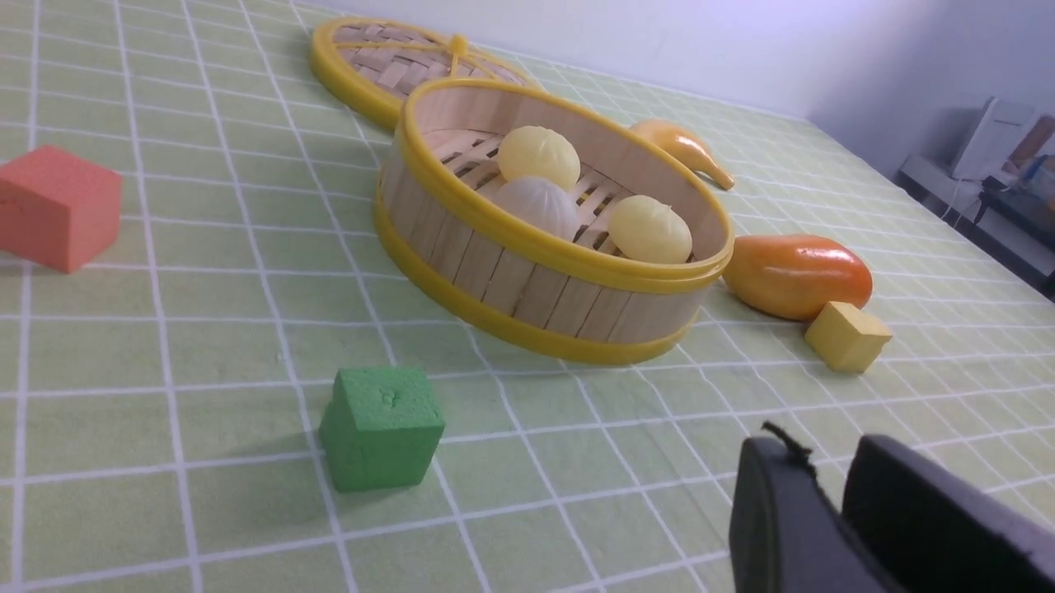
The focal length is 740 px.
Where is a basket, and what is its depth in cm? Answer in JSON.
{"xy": [528, 289], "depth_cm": 38.0}
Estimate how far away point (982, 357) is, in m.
0.638
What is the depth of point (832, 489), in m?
0.114
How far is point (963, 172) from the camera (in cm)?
136.3
